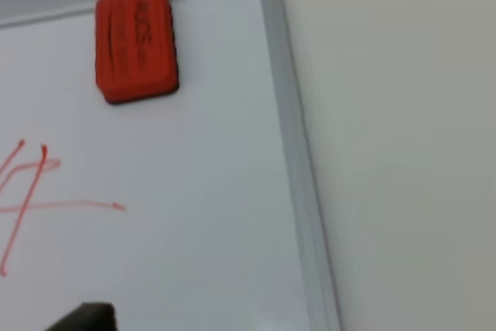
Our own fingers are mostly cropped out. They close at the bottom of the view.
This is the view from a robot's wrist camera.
**Question:** am i left of the eraser at (136, 41)
(yes/no)
**Answer:** No

**Question:** Determine if the end effector, advanced 79 cm along its pointing direction, would still be short of the eraser at (136, 41). (yes/no)
**Answer:** No

